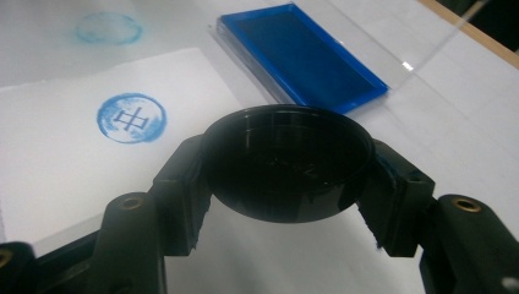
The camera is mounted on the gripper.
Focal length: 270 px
The stamp at (132, 119) has a width of 42 millimetres.
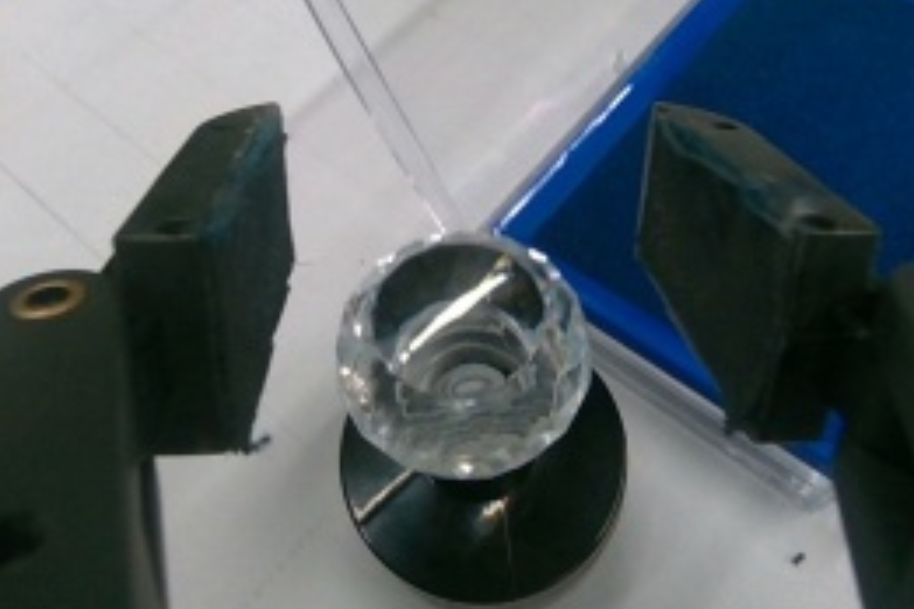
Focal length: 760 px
The crystal knob has a width of 33 millimetres.
